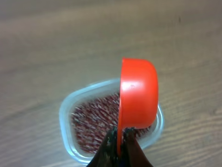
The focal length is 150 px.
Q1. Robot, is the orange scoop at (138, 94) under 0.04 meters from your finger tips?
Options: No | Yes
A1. Yes

